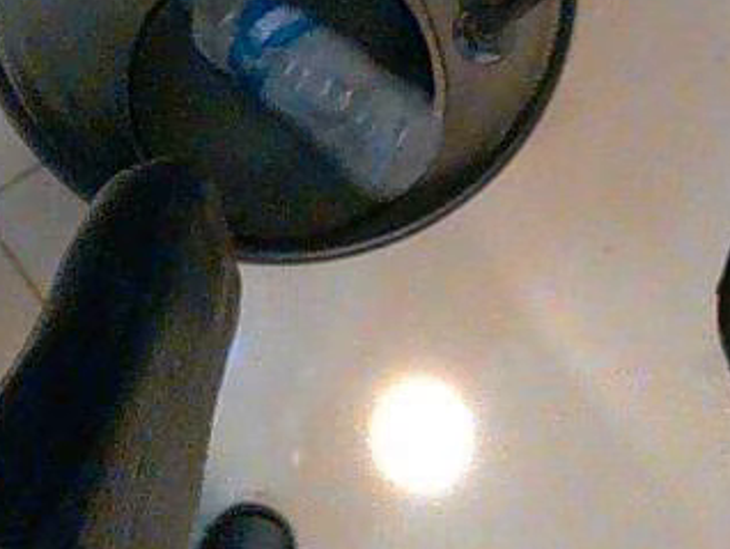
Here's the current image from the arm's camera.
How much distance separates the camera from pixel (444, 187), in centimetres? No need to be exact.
About 45 cm
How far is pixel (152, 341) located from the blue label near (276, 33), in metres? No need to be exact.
About 0.49 m
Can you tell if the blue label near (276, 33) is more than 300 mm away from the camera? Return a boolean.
True
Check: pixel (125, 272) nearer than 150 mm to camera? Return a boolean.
True
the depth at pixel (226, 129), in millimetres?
About 592 mm
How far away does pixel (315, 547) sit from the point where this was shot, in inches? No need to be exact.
About 25 in
